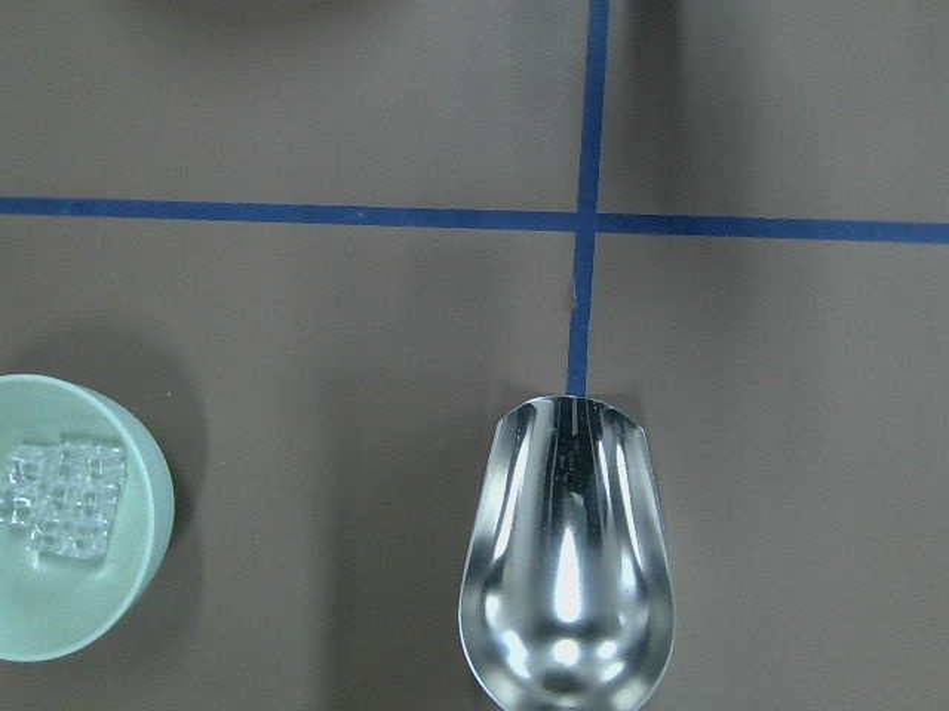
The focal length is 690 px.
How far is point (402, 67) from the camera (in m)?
0.36
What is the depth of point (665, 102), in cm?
34.9
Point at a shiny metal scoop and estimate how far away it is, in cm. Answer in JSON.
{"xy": [565, 606], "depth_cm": 31.8}
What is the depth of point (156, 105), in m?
0.38
